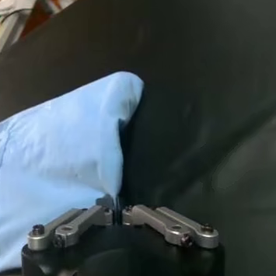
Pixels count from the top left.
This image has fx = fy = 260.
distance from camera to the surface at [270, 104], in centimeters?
22.0 cm
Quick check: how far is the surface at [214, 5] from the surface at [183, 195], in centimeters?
22.9 cm
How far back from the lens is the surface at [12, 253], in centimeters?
27.8 cm
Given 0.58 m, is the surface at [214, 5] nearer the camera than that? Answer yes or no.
yes
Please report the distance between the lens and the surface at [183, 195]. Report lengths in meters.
0.218 m
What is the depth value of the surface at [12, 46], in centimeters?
67.3 cm
